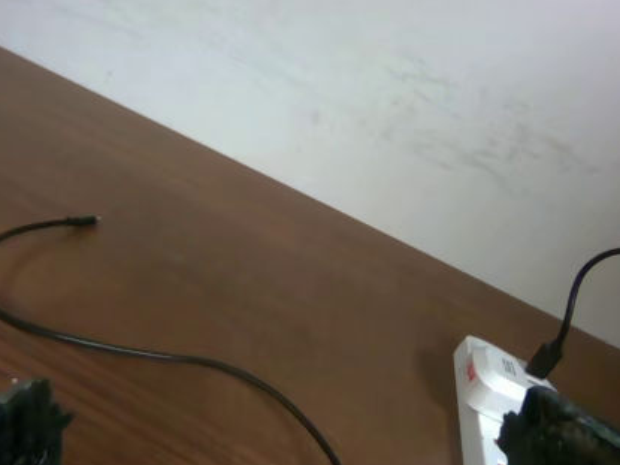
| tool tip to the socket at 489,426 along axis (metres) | 0.192 |
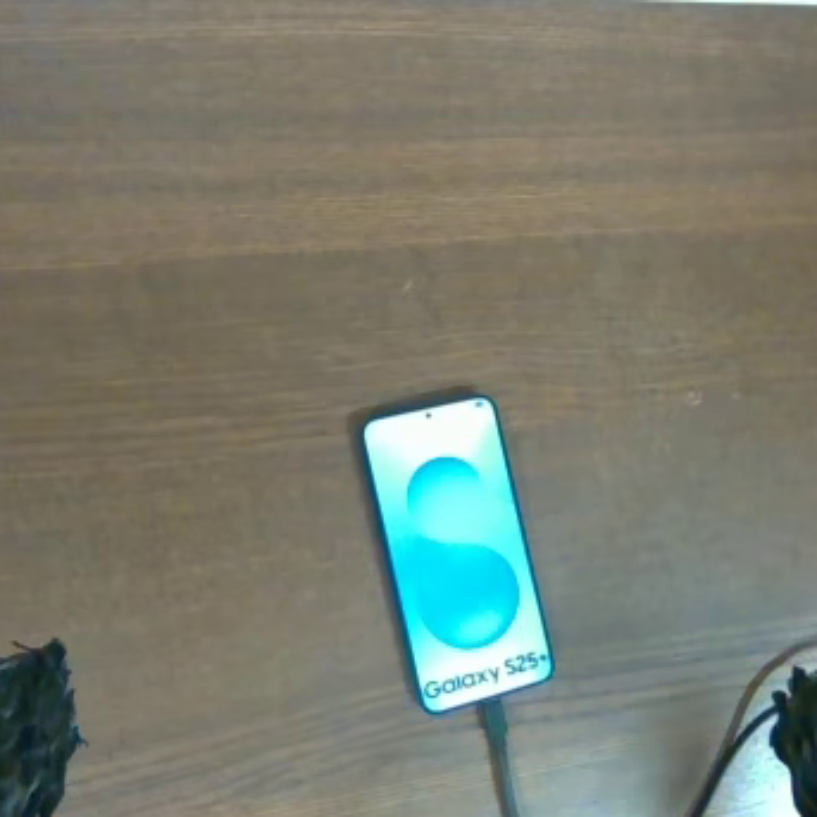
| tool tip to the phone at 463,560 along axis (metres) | 0.268 |
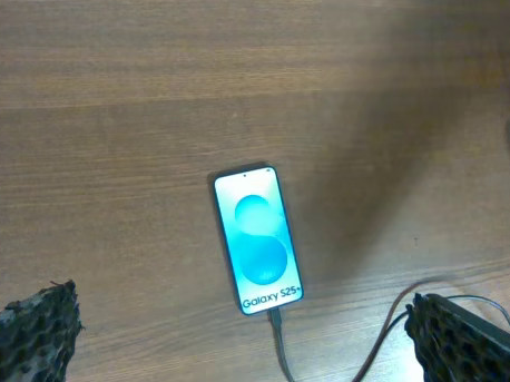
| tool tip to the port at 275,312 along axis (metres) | 0.236 |
